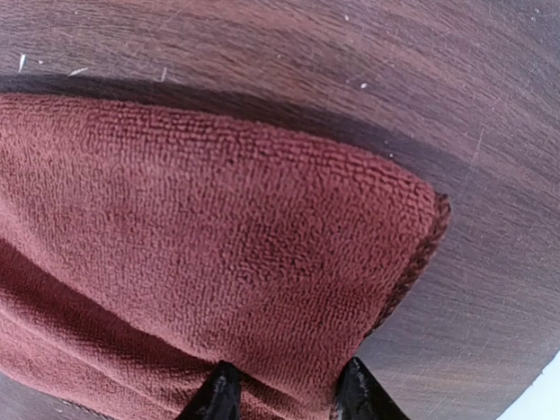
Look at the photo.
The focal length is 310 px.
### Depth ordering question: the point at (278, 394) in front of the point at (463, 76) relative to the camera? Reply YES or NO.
NO

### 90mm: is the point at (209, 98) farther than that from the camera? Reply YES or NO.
NO

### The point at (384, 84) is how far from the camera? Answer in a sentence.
The point at (384, 84) lies at roughly 63mm from the camera.

